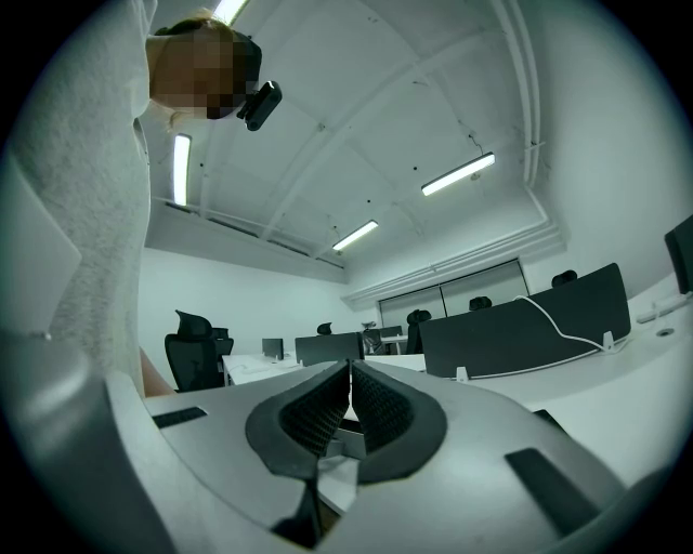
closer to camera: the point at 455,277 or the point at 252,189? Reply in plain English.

Comparing the point at 455,277 and the point at 252,189, the smaller distance from the camera belongs to the point at 252,189.

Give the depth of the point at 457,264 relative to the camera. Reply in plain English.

The distance from the camera to the point at 457,264 is 9.9 feet.

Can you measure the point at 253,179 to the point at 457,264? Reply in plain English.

The direct distance between the point at 253,179 and the point at 457,264 works out to 13.7 feet.

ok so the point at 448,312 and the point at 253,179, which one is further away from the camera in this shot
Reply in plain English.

Of the point at 448,312 and the point at 253,179, the one farther from the camera is the point at 448,312.

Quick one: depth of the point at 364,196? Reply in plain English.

Along the camera's viewing axis, the point at 364,196 is 9.7 feet out.

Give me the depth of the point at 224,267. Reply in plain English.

The estimated depth of the point at 224,267 from the camera is 8.9 feet.

